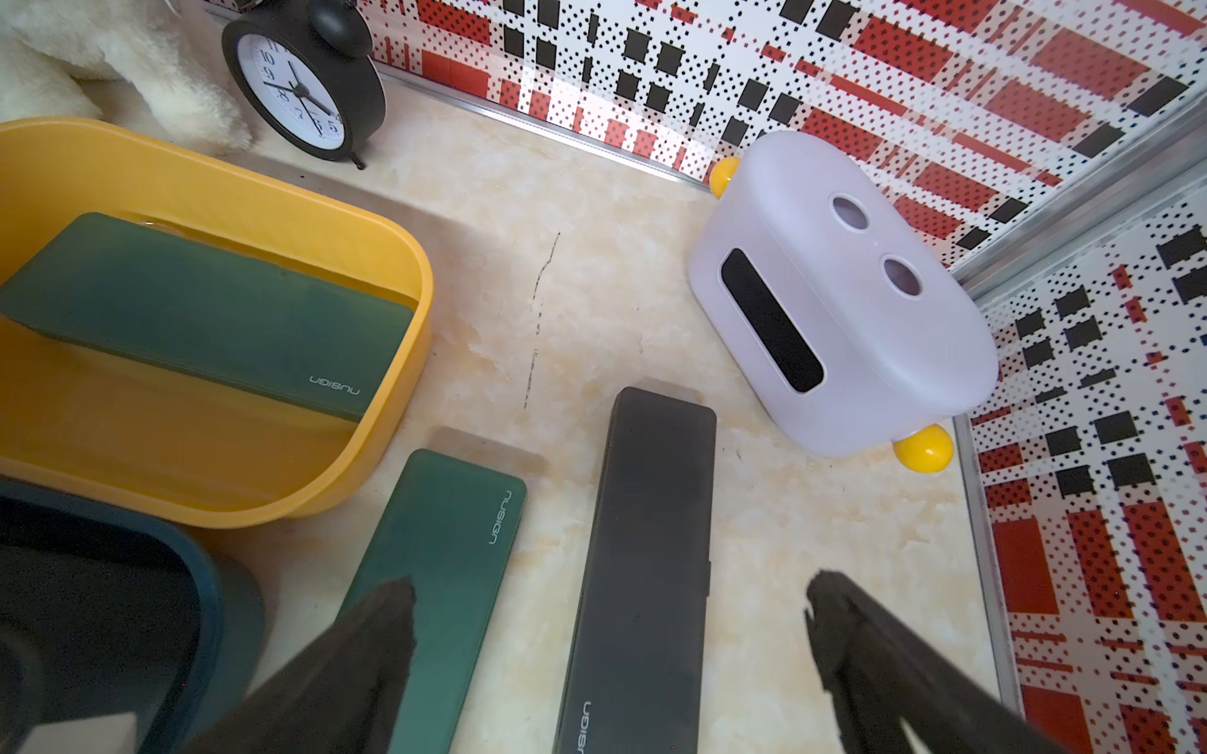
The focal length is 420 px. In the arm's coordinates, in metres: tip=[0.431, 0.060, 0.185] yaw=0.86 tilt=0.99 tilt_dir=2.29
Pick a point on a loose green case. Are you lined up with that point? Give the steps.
Loose green case: pixel (444, 573)
Going straight down, the gripper lands at: (547, 620)
Offset right in the image ~ -0.057 m
Offset up in the image ~ 0.019 m
Image right, in the arm's axes = (cos(yaw), sin(yaw)) = (cos(0.86), sin(0.86)) = (0.652, 0.758)
Image up, in the arm's axes = (-sin(yaw), cos(yaw)) = (-0.758, 0.652)
Move = offset right * image right + offset up * image up = -0.057 * (0.652, 0.758) + 0.019 * (-0.758, 0.652) = (-0.052, -0.031) m
Target = tip + move = (0.431, 0.060) + (-0.052, -0.031) = (0.379, 0.029) m
Length of the move = sqrt((-0.052)**2 + (-0.031)**2) = 0.061 m
Lined up (within 0.02 m)? 0.061 >= 0.02, so no
